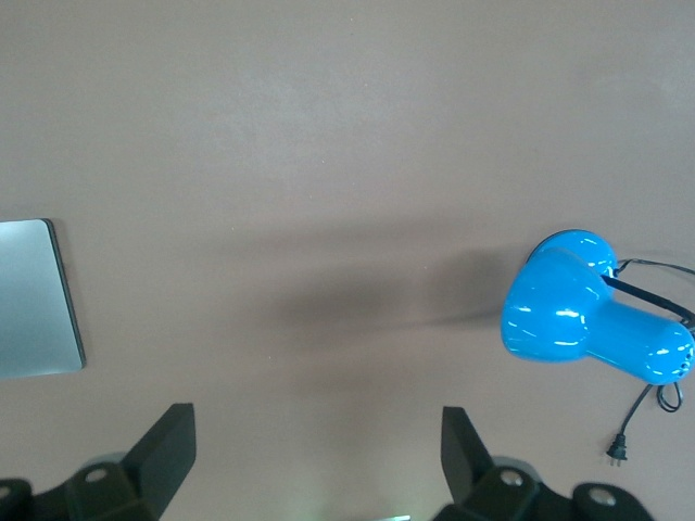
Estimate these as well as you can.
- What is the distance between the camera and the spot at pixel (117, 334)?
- 58 cm
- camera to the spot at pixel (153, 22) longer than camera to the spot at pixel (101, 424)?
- no
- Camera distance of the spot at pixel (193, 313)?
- 58 cm
